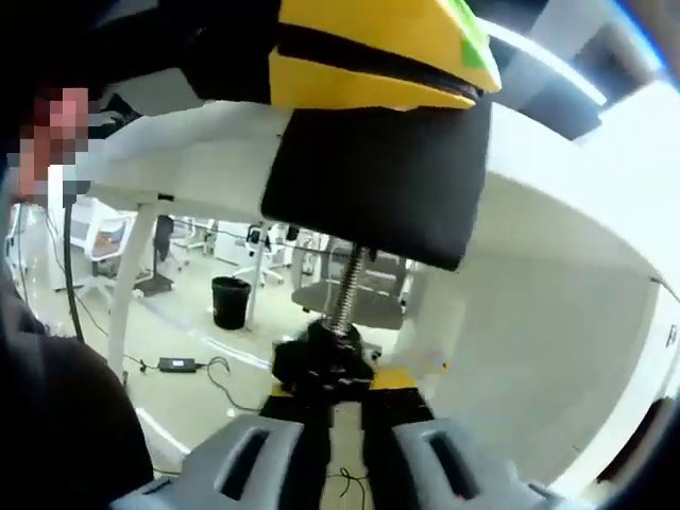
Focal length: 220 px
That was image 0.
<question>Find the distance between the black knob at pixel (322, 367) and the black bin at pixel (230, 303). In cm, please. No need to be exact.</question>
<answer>128cm</answer>
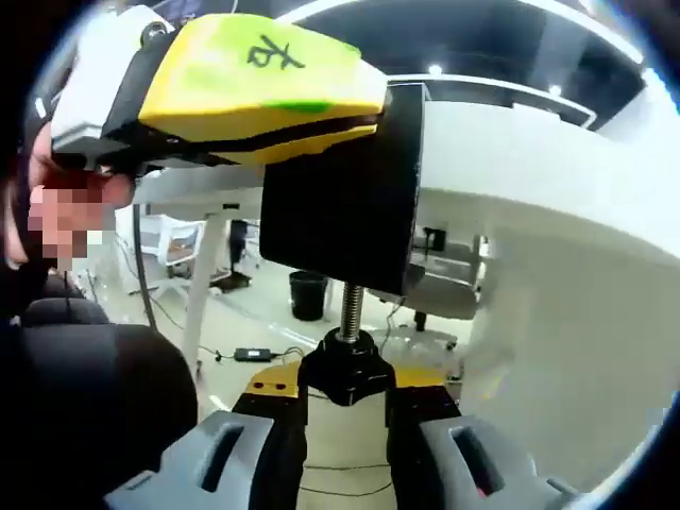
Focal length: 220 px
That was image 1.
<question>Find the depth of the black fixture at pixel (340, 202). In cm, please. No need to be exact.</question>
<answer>5cm</answer>
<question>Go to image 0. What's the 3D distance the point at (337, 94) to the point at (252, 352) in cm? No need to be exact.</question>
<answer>122cm</answer>
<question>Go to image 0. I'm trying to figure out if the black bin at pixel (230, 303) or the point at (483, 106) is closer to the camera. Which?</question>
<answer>The point at (483, 106)</answer>
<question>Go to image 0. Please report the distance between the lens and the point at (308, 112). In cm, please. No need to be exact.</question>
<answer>5cm</answer>
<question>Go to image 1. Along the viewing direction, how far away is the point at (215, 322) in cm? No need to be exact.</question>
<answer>113cm</answer>
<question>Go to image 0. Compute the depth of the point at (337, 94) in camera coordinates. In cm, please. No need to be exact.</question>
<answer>4cm</answer>
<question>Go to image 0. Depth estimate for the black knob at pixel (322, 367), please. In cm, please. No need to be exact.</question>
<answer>8cm</answer>
